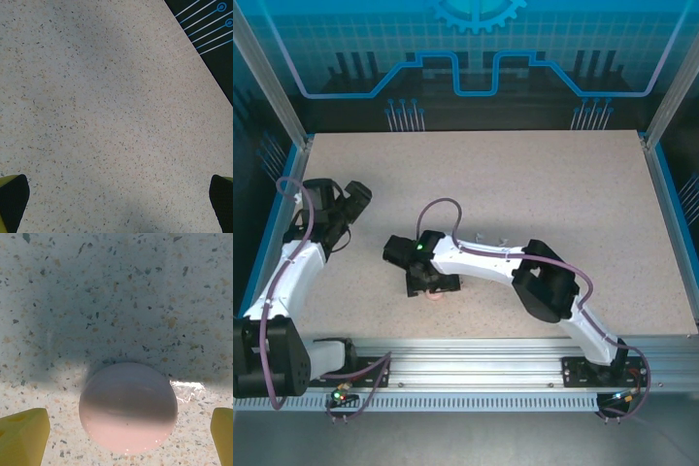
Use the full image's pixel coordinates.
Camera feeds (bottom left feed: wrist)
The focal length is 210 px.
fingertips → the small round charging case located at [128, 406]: 0.6 centimeters
